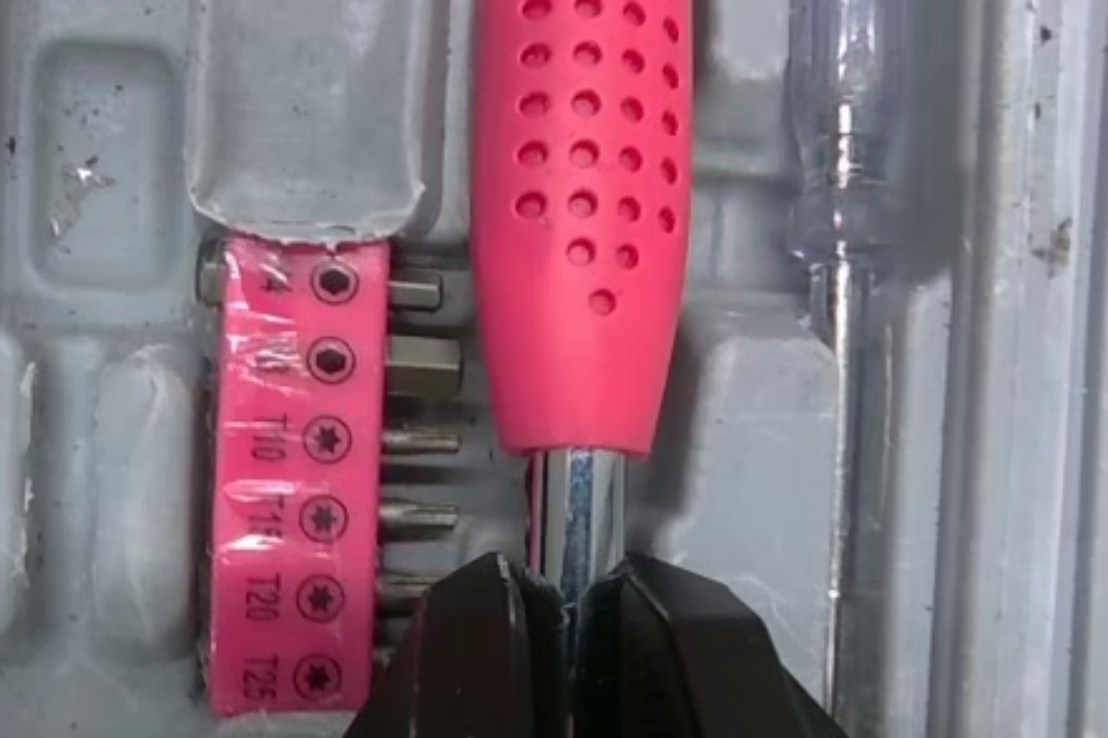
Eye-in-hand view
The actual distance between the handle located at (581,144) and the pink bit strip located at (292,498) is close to 1.7 in.
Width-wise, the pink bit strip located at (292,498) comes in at 0.6 in.
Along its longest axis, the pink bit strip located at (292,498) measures 1.8 in.
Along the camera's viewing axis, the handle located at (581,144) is 3.7 in out.
